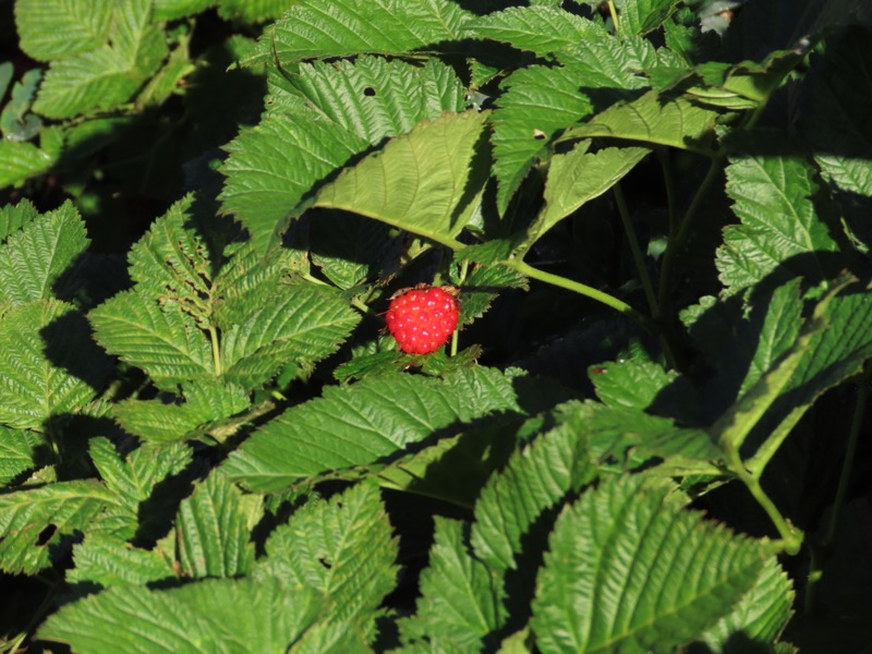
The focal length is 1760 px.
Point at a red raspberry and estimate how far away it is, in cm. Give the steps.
Pixel: (422, 319)
Edges: (394, 337), (453, 298)
Apparent span = √((453 − 394)² + (337 − 298)²) = 71 px
Actual span ≈ 1.8 cm
Depth = focal length × actual span ÷ apparent span = 1760 × 1.8 ÷ 71 = 44.6 cm
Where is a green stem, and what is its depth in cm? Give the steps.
Pixel: (848, 457)
Edges: (826, 548), (868, 365)
Apparent span = √((868 − 826)² + (548 − 365)²) = 188 px
Actual span ≈ 4.3 cm
Depth = focal length × actual span ÷ apparent span = 1760 × 4.3 ÷ 188 = 40.3 cm
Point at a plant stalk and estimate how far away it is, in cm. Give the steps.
Pixel: (683, 238)
Edges: (655, 318), (718, 155)
Apparent span = √((718 − 655)² + (318 − 155)²) = 175 px
Actual span ≈ 4.2 cm
Depth = focal length × actual span ÷ apparent span = 1760 × 4.2 ÷ 175 = 42.2 cm
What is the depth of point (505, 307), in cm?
52.7
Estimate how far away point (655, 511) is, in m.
0.345
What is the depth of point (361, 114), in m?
0.435
